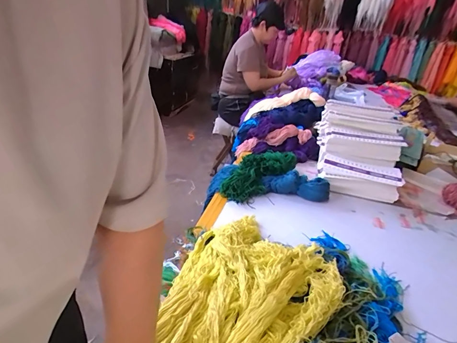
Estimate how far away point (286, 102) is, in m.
1.480
